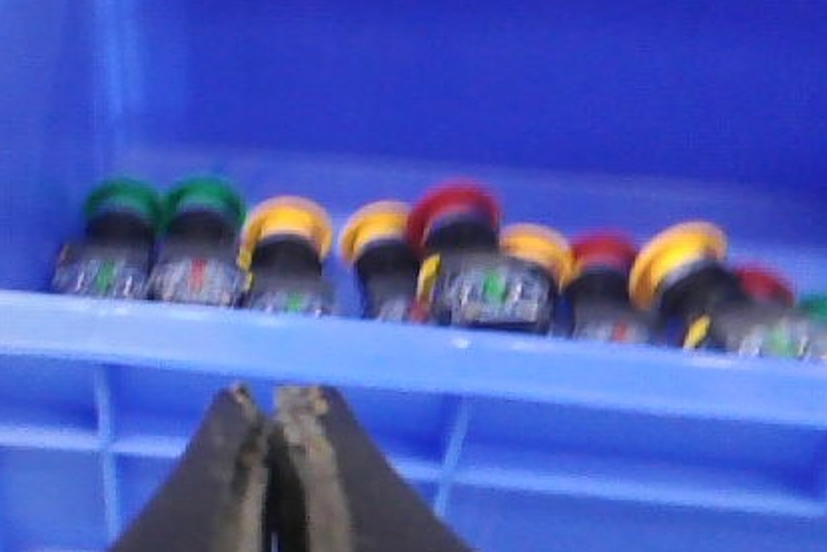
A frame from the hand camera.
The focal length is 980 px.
Question for the scene: gripper goes 0.6 metres ahead in its facing direction — is the red-capped button at <452, 213> still beyond it? (yes/no)

no

To grab the red-capped button at <452, 213>, do I steer left or right?

My answer: right.

How far is the blue crate at <288, 347> from where the fingertips are?

Something like 0.056 metres.

can u tell if the yellow-capped button at <286, 227> is left or right of gripper

Should be right.

Along the direction of approach, how far does the yellow-capped button at <286, 227> lie ahead of the tips?

Around 0.291 metres to go.

